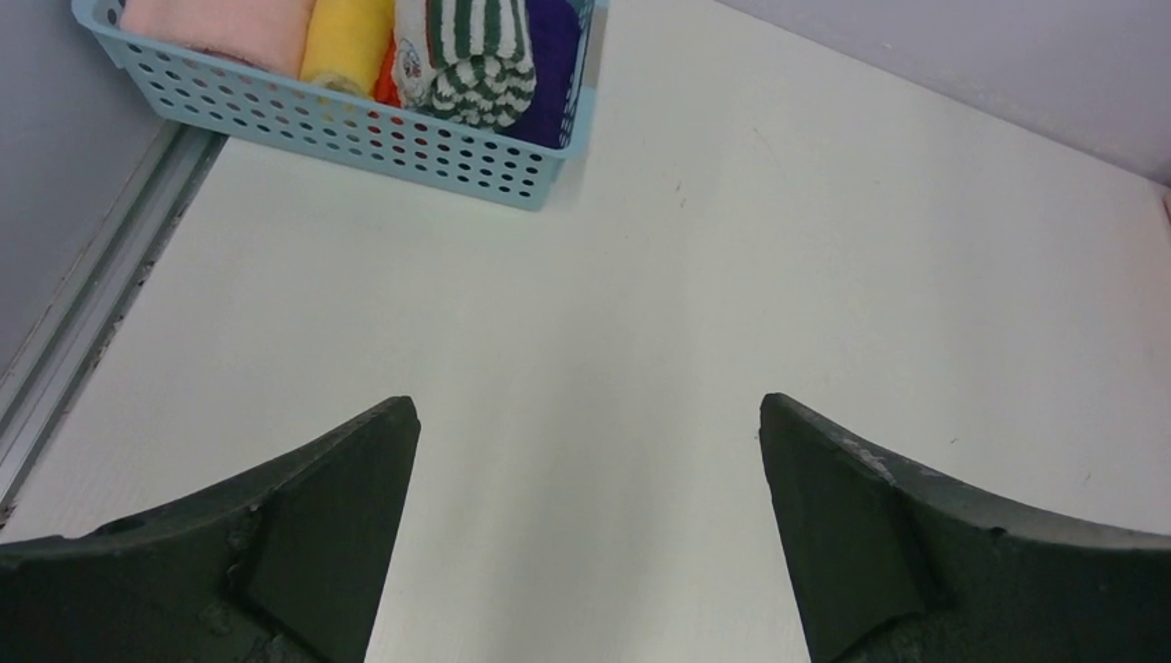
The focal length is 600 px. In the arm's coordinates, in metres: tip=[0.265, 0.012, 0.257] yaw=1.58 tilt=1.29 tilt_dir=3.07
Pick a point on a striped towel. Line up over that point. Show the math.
Striped towel: at (477, 62)
Spot straight below the gripper: (493, 513)
Gap right in the image ~ -0.035 m
Gap up in the image ~ 0.239 m
Image right, in the arm's axes = (cos(yaw), sin(yaw)) = (cos(1.58), sin(1.58)) = (-0.009, 1.000)
Image up, in the arm's axes = (-sin(yaw), cos(yaw)) = (-1.000, -0.009)
Move = gap right * image right + gap up * image up = -0.035 * (-0.009, 1.000) + 0.239 * (-1.000, -0.009) = (-0.239, -0.037) m
Target = tip + move = (0.265, 0.012) + (-0.239, -0.037) = (0.026, -0.025) m
Length of the move = sqrt((-0.239)**2 + (-0.037)**2) = 0.242 m
Lined up to begin with (within 0.02 m)? 0.242 >= 0.02, so no
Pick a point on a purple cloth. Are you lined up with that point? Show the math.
Purple cloth: at (559, 69)
Spot straight below the gripper: (493, 513)
Gap right in the image ~ 0.026 m
Gap up in the image ~ 0.313 m
Image right, in the arm's axes = (cos(yaw), sin(yaw)) = (cos(1.58), sin(1.58)) = (-0.009, 1.000)
Image up, in the arm's axes = (-sin(yaw), cos(yaw)) = (-1.000, -0.009)
Move = gap right * image right + gap up * image up = 0.026 * (-0.009, 1.000) + 0.313 * (-1.000, -0.009) = (-0.313, 0.023) m
Target = tip + move = (0.265, 0.012) + (-0.313, 0.023) = (-0.048, 0.035) m
Length of the move = sqrt((-0.313)**2 + 0.023**2) = 0.314 m
Lined up (within 0.02 m)? 0.314 >= 0.02, so no
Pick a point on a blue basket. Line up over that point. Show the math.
Blue basket: at (345, 138)
Spot straight below the gripper: (493, 513)
Gap right in the image ~ -0.117 m
Gap up in the image ~ 0.241 m
Image right, in the arm's axes = (cos(yaw), sin(yaw)) = (cos(1.58), sin(1.58)) = (-0.009, 1.000)
Image up, in the arm's axes = (-sin(yaw), cos(yaw)) = (-1.000, -0.009)
Move = gap right * image right + gap up * image up = -0.117 * (-0.009, 1.000) + 0.241 * (-1.000, -0.009) = (-0.240, -0.119) m
Target = tip + move = (0.265, 0.012) + (-0.240, -0.119) = (0.025, -0.107) m
Length of the move = sqrt((-0.240)**2 + (-0.119)**2) = 0.268 m
Lined up to begin with (within 0.02 m)? 0.268 >= 0.02, so no
